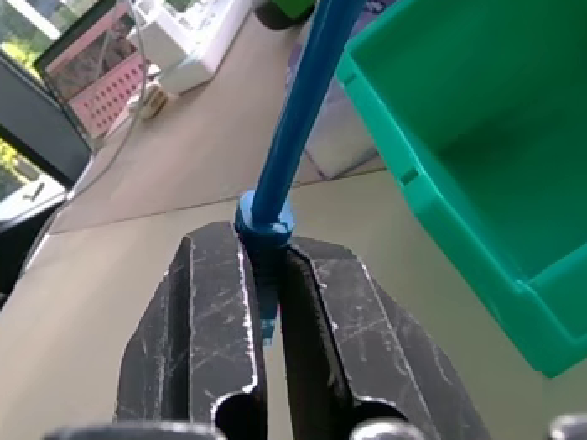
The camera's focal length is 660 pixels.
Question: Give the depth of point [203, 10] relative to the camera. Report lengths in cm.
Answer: 69.5

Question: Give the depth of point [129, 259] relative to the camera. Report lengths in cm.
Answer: 53.9

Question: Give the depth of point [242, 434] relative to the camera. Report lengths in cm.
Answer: 6.4

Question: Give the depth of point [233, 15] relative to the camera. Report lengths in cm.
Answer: 66.0

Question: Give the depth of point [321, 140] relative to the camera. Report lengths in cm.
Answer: 37.1

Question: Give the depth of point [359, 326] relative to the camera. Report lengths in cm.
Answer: 7.4

